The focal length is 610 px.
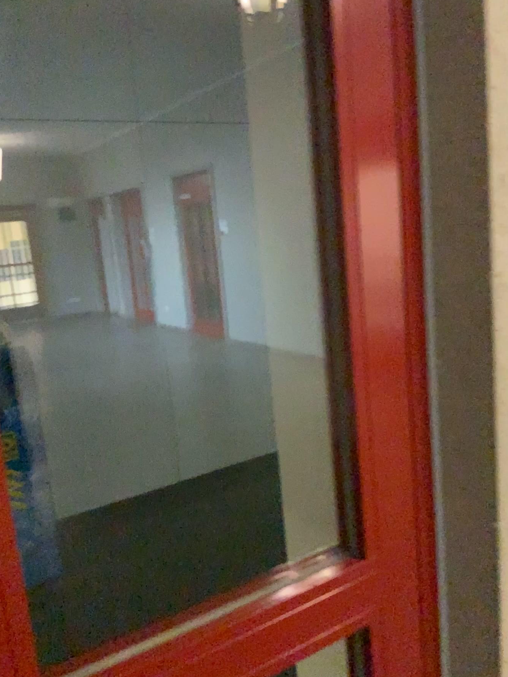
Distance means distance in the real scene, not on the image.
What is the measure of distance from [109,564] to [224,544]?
1.83 feet

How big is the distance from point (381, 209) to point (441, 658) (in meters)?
0.65

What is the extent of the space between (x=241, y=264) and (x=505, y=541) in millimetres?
3026

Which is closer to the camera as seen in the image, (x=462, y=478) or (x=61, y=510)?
(x=462, y=478)

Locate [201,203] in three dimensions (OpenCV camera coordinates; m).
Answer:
(-0.31, -0.78, 3.54)

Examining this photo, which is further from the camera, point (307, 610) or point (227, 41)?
point (227, 41)

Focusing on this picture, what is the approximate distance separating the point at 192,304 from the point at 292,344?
7.50ft

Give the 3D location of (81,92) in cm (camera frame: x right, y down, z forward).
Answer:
(-89, -127, 313)

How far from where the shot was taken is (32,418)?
2.74 meters

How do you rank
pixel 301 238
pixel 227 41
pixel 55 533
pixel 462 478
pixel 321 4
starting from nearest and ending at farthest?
pixel 321 4, pixel 462 478, pixel 301 238, pixel 55 533, pixel 227 41

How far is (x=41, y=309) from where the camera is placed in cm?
316

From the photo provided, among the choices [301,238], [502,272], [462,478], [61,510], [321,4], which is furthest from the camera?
[61,510]

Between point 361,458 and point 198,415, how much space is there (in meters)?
2.96

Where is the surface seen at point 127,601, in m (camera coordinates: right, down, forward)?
(-0.54, 1.11, 2.61)

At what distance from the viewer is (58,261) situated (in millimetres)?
3169

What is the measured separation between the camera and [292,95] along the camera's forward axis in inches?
50.3

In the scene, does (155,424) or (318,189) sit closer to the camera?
(318,189)

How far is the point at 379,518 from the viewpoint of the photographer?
806 mm

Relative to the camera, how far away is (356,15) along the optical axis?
69 cm

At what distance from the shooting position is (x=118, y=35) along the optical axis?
3.20 metres

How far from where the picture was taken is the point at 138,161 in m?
3.33

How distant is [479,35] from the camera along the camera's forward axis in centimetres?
72

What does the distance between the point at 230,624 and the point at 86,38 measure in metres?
3.17
